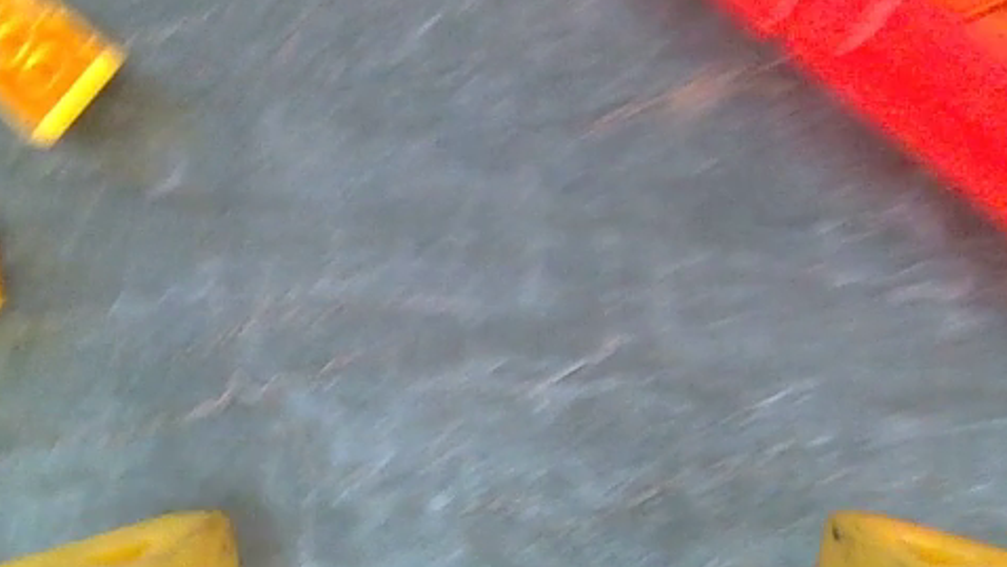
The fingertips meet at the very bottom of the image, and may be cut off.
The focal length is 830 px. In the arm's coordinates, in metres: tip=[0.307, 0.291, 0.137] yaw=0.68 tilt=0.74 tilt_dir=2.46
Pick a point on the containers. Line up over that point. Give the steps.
Containers: pixel (938, 102)
Where the gripper would land: (615, 506)
Gap right in the picture ≈ 0.077 m
Gap up in the picture ≈ 0.087 m
Picture right, in the arm's axes = (cos(yaw), sin(yaw)) = (cos(0.68), sin(0.68)) = (0.778, 0.629)
Picture up, in the arm's axes = (-sin(yaw), cos(yaw)) = (-0.629, 0.778)
Move = gap right * picture right + gap up * picture up = 0.077 * (0.778, 0.629) + 0.087 * (-0.629, 0.778) = (0.005, 0.116) m
Goal = tip + move = (0.307, 0.291) + (0.005, 0.116) = (0.312, 0.407) m
Distance to move = sqrt(0.005^2 + 0.116^2) = 0.116 m
Already lined up (within 0.02 m)? 0.116 >= 0.02, so no
